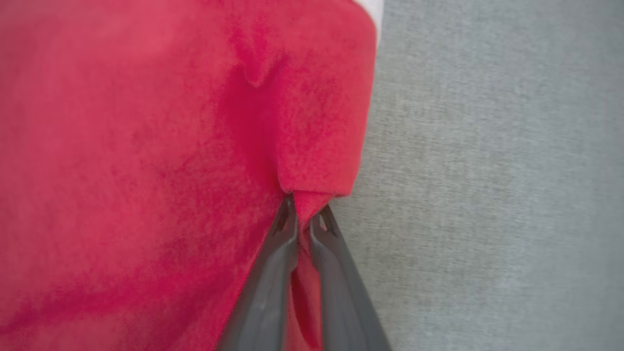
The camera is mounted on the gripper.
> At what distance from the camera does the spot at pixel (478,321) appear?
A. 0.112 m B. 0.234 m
A
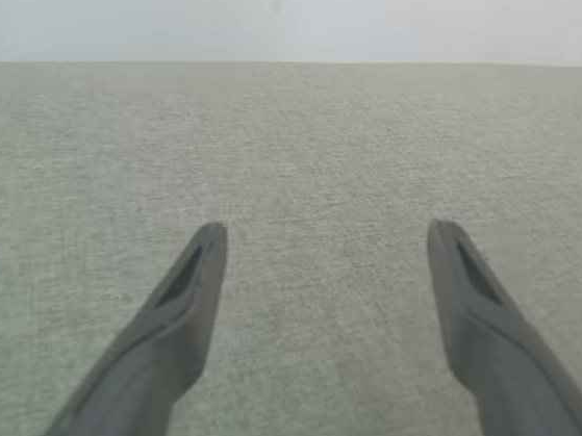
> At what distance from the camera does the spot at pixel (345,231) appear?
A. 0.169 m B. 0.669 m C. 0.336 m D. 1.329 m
A
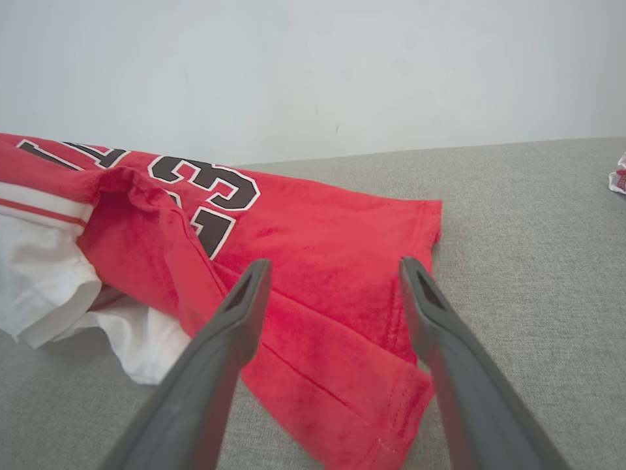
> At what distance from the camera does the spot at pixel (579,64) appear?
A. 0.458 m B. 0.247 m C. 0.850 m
A
